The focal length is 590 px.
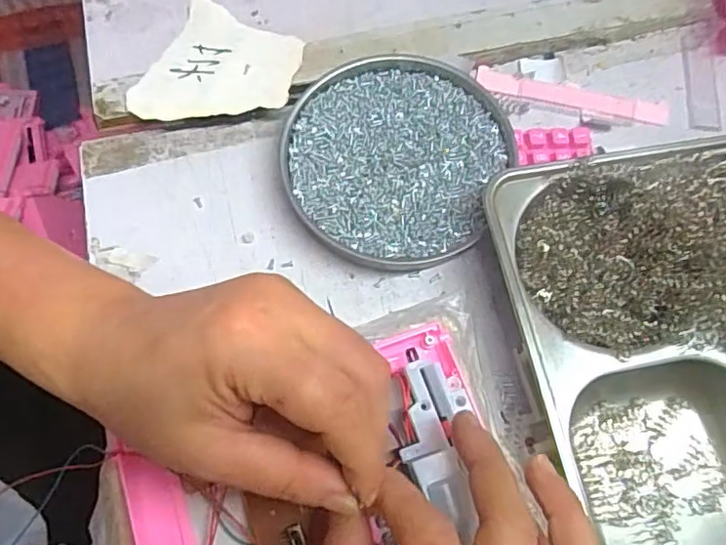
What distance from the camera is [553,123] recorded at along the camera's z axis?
381 mm

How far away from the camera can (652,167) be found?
31.5 centimetres

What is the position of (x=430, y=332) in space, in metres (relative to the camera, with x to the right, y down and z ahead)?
(0.034, 0.030, 0.295)

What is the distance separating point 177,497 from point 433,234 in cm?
19.1

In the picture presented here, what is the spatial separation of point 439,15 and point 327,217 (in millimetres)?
165

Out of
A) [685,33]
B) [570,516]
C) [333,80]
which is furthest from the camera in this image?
[685,33]

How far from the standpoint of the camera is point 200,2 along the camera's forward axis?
15.51 inches

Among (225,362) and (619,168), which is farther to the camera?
(619,168)

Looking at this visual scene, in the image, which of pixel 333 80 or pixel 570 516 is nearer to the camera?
pixel 570 516

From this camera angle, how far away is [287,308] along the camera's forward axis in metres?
0.207

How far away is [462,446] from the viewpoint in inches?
9.19

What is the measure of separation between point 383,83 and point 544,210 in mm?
132

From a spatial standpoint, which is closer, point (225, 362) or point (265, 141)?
point (225, 362)

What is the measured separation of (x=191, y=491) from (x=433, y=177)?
0.216 meters

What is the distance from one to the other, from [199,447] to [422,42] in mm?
294

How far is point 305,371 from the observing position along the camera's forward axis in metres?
0.194

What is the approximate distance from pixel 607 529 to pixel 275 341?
20.7 cm

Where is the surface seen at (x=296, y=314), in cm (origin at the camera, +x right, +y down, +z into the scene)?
(-2.3, 1.5, 20.8)

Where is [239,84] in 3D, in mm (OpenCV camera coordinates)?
(-77, -117, 371)

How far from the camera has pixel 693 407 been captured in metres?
0.315

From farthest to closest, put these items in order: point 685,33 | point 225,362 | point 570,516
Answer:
point 685,33 → point 570,516 → point 225,362

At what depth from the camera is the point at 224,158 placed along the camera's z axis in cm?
37.4

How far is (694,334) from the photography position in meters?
0.294
